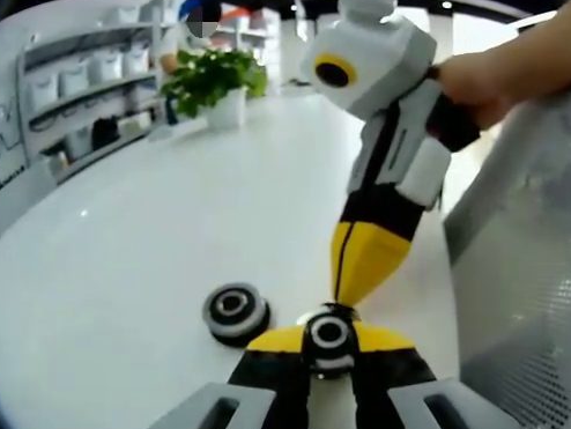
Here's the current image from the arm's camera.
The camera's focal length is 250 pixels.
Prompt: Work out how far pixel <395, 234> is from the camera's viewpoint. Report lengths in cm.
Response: About 11.0 centimetres.

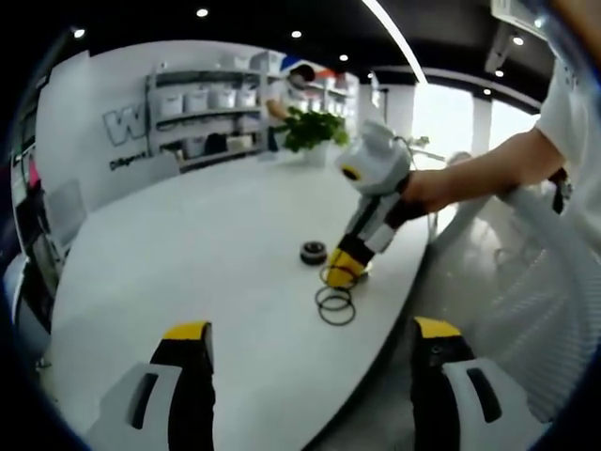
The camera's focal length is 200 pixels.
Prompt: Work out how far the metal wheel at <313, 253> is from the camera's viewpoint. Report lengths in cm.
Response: About 29.7 centimetres.

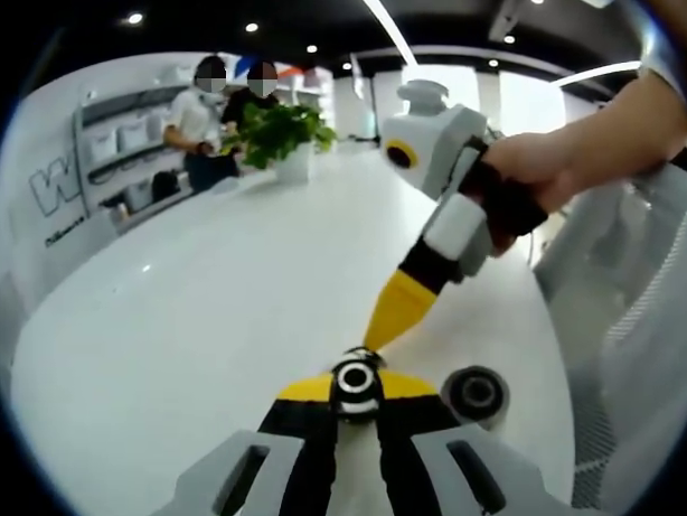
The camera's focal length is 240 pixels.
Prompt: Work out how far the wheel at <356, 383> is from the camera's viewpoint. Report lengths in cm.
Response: About 12.0 centimetres.

